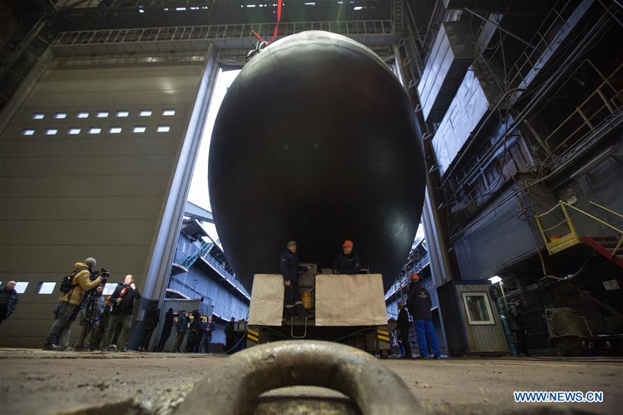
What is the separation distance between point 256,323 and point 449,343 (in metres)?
6.87

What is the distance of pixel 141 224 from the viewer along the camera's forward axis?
1033cm

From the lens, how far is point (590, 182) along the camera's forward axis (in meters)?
7.35

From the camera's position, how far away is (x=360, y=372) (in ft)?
2.30

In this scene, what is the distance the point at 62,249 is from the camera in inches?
397

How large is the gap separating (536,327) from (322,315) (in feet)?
30.0

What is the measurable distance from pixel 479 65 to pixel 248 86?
11.3m

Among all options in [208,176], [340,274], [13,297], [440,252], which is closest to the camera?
[340,274]

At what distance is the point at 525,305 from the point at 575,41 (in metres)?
7.85

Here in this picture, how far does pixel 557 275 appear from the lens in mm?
8172

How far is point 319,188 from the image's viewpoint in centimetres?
288

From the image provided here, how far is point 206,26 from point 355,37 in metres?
8.89

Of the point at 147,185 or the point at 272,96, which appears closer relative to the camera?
the point at 272,96

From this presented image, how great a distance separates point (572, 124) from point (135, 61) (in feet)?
66.3

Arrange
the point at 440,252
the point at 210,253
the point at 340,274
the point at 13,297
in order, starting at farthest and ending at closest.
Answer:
the point at 210,253, the point at 440,252, the point at 13,297, the point at 340,274

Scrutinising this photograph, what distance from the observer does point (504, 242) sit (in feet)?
30.9

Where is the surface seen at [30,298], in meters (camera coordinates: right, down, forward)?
(-9.47, 3.08, 9.37)

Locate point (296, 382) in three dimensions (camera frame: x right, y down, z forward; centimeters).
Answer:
(-4, 48, 76)

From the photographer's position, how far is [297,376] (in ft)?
2.46

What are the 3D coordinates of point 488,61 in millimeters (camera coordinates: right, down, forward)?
(6988, -5782, 11000)

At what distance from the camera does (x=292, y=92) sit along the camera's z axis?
289 centimetres

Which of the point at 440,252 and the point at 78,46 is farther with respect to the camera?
the point at 78,46

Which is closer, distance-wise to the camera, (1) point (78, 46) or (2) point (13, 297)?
(2) point (13, 297)
